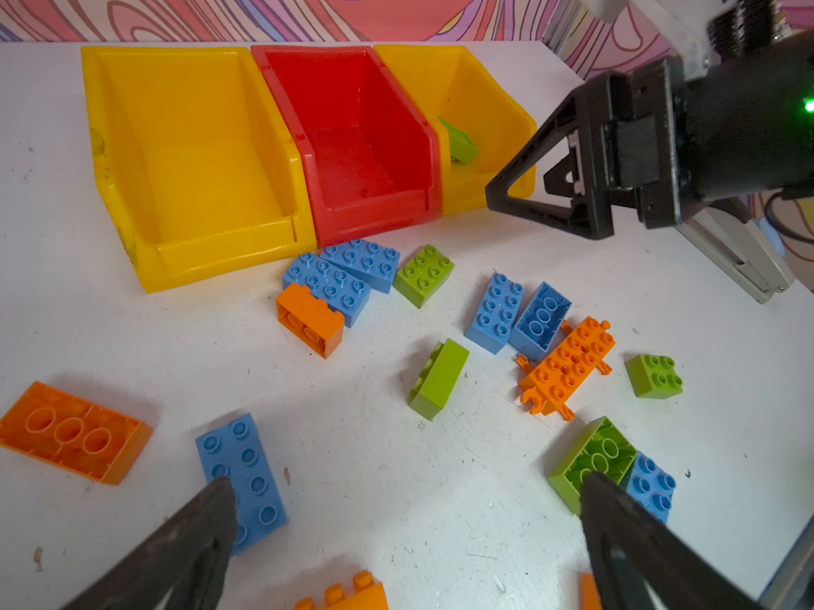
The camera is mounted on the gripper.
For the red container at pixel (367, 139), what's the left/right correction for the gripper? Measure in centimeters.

left by 3.9

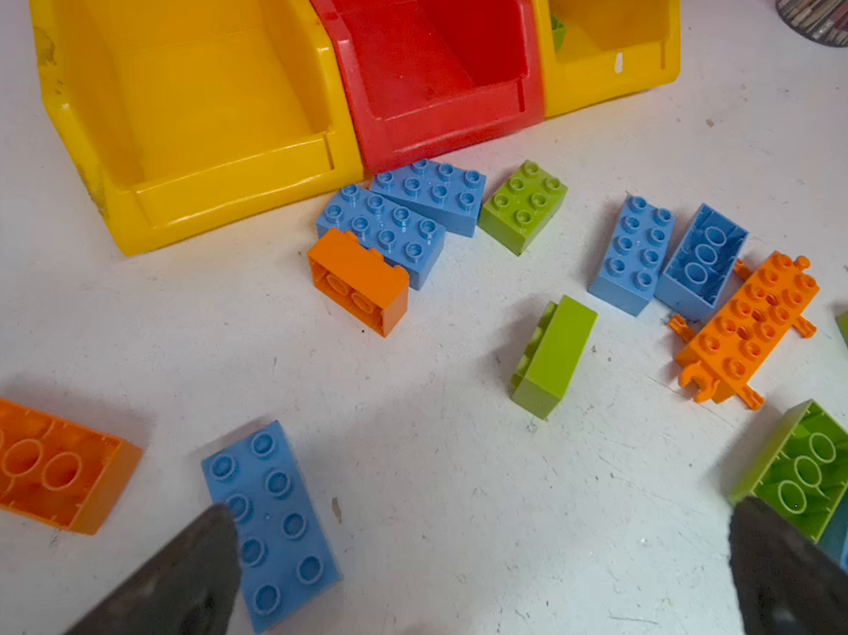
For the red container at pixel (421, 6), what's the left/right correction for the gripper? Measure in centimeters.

left by 4.3

